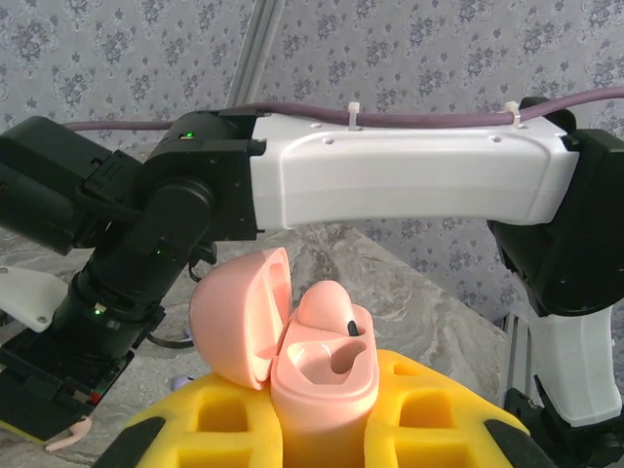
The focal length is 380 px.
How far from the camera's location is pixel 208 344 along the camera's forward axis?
6.8cm

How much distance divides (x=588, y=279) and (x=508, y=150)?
0.105 metres

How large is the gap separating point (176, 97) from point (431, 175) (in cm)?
65.7

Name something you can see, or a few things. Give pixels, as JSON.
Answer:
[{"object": "purple cable", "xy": [429, 121]}]

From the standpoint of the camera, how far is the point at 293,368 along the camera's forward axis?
0.231 feet

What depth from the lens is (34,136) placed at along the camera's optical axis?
0.697 ft

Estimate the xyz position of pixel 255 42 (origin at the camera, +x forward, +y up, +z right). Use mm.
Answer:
(799, 404, -128)

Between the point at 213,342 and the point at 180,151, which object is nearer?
the point at 213,342

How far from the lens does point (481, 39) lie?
0.628 metres

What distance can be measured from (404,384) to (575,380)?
362mm

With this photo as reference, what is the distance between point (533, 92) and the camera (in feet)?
2.027

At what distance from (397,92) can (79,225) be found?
2.072 ft

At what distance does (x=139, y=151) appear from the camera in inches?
26.90

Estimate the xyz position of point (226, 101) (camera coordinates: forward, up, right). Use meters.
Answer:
(0.864, 0.300, -0.204)

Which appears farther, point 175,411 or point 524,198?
point 524,198

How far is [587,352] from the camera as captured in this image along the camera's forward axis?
0.318m

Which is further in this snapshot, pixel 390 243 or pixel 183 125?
pixel 390 243

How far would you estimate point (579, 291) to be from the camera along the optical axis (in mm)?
245
